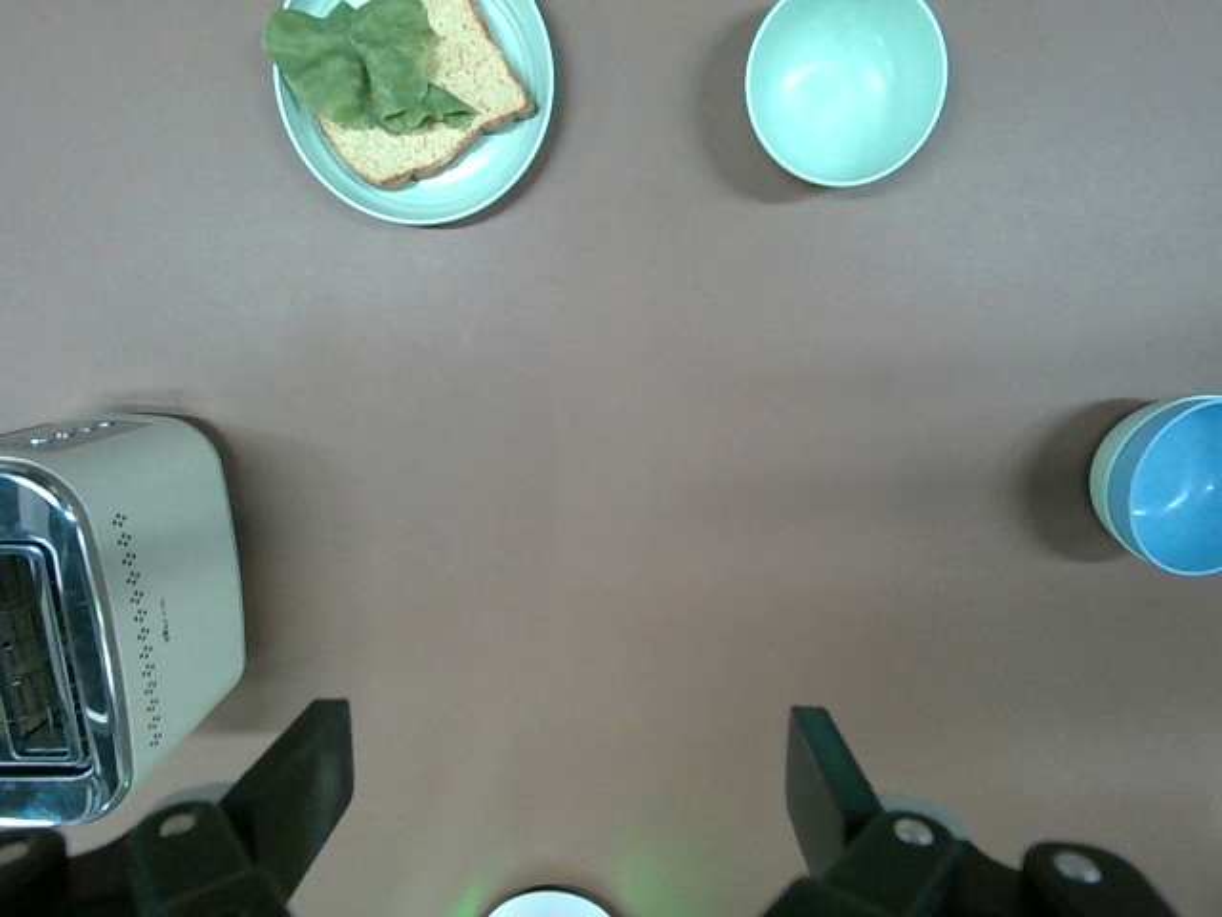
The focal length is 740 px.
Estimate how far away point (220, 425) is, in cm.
60.4
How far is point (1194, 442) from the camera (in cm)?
57.1
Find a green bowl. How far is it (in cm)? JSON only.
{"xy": [846, 75], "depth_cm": 53.1}
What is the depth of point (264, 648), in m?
0.649
